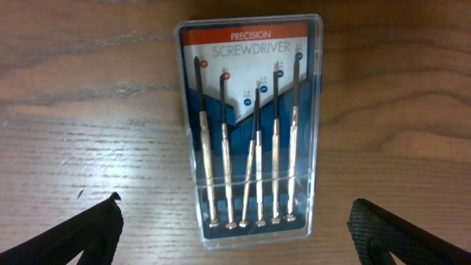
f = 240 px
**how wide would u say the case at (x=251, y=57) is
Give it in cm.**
7.4 cm

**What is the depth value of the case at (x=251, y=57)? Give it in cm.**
12.0 cm

